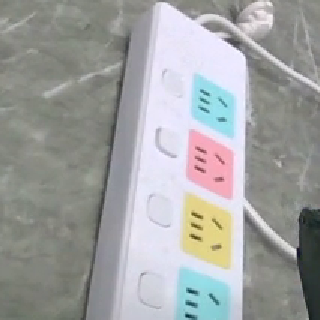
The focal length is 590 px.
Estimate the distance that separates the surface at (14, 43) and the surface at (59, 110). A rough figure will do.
5 cm
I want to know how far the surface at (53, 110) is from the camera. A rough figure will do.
32 cm
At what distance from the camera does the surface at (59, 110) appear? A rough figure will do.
33 cm
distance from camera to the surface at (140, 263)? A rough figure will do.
28 cm
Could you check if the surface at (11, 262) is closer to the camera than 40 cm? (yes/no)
Yes
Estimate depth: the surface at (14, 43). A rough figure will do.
32 cm
